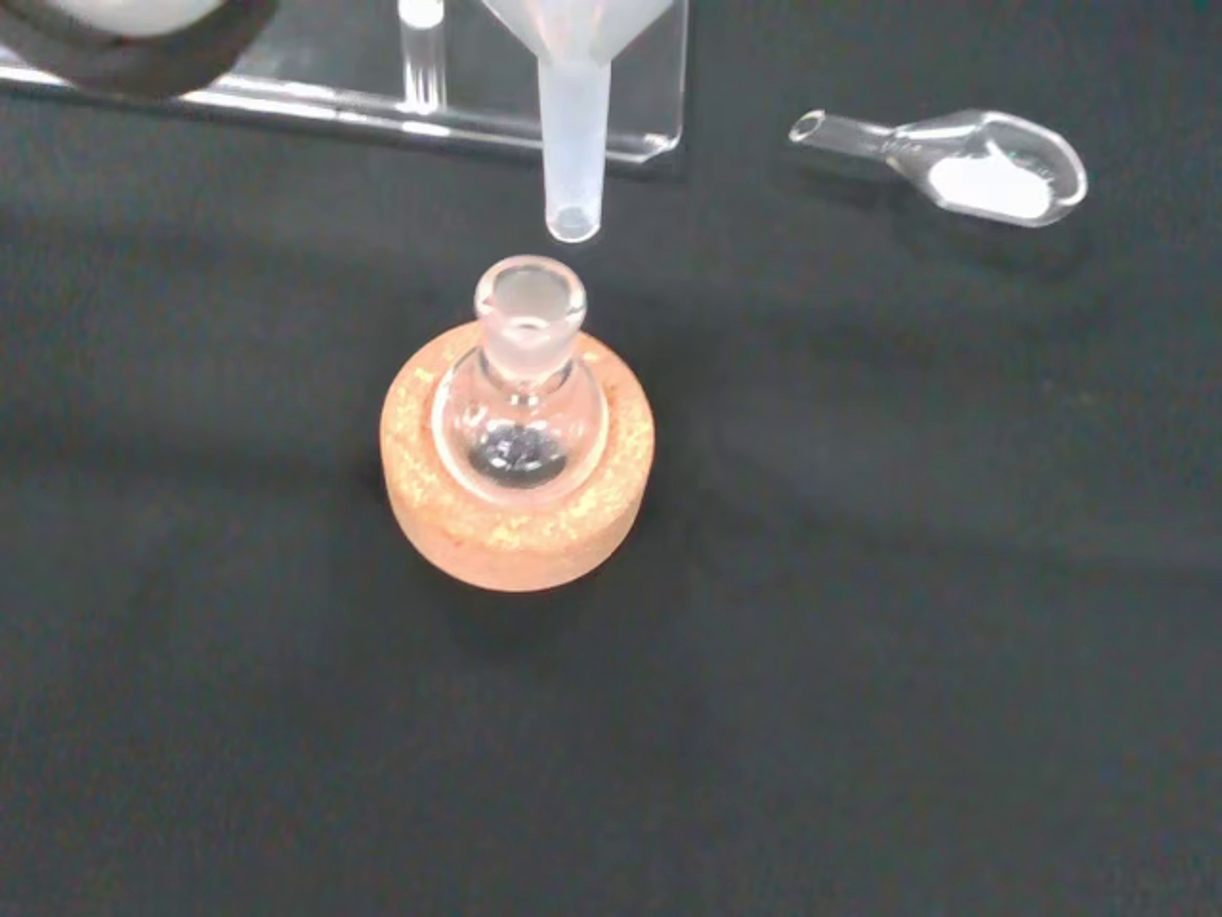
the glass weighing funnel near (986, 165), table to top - 0.020 m.
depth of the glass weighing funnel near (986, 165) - 0.422 m.
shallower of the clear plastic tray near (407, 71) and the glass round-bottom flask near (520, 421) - The glass round-bottom flask.
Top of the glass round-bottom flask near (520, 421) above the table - 0.088 m.
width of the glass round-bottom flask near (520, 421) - 0.044 m.
